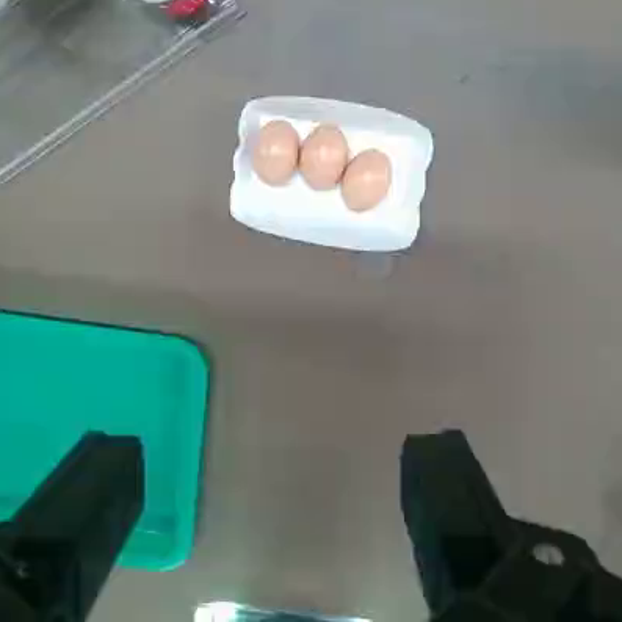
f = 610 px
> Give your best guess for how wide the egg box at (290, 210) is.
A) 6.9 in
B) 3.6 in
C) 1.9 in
A
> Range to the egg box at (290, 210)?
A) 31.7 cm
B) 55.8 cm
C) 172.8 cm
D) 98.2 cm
B
